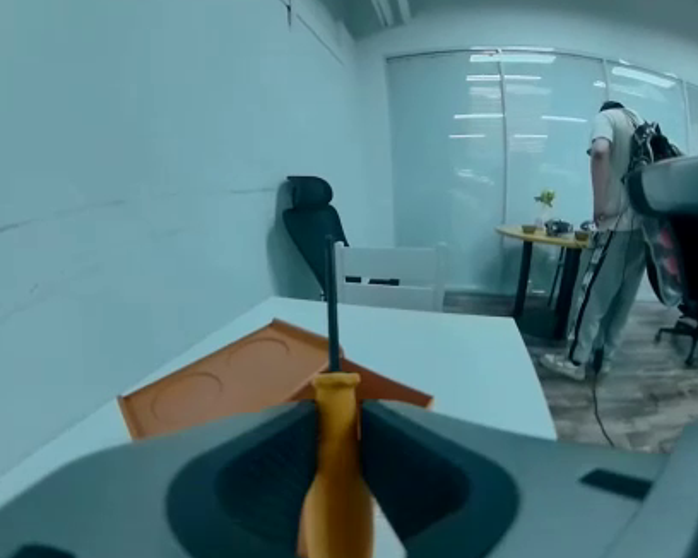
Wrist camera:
**Not the pixel distance, the real one: how far is the box at (231, 384) from the handle at (337, 490)? Answer in a sentence.**
Measured point to point, the box at (231, 384) and the handle at (337, 490) are 0.23 meters apart.

**Work out which of the spot at (149, 125) and the handle at (337, 490) is closer to the camera. Answer in a sentence.**
Comparing how far the spot at (149, 125) and the handle at (337, 490) are from the camera, the nearer is the handle at (337, 490).

**So how much further back is the spot at (416, 110) than the spot at (558, 300), then? Answer in a sentence.**
The spot at (416, 110) sits deeper in the scene than the spot at (558, 300), by 0.36 meters.

